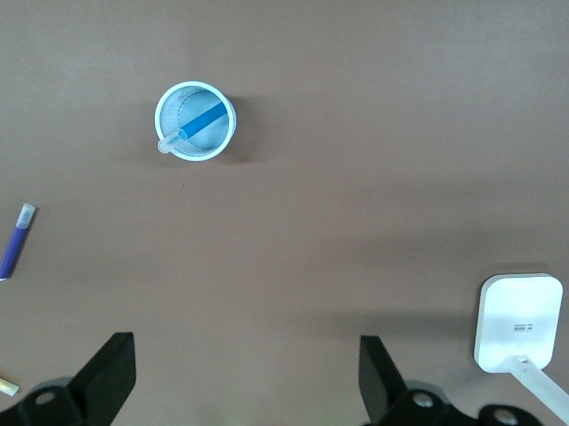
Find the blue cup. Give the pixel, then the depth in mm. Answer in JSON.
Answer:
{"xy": [196, 121], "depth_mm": 465}

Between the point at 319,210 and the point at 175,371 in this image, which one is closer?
the point at 319,210

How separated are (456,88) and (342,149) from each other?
0.176 meters

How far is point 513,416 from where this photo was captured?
9.7cm

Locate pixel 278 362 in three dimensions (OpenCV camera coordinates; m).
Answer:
(-0.011, 0.245, 0.629)

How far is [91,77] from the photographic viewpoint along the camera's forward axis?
1.666 feet

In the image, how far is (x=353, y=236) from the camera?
57.6cm

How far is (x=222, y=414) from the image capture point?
2.144 ft

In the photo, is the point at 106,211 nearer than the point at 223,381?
Yes

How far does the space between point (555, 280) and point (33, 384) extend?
33.68 inches

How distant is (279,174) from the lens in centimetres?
54.9

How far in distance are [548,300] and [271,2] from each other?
599 mm

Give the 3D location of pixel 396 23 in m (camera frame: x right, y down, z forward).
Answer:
(0.148, -0.251, 0.500)

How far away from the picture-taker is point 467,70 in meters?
0.518

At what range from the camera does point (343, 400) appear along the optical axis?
65.1 cm

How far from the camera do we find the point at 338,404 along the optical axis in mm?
654

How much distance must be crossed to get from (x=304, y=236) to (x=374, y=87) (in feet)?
0.764

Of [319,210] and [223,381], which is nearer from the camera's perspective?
[319,210]
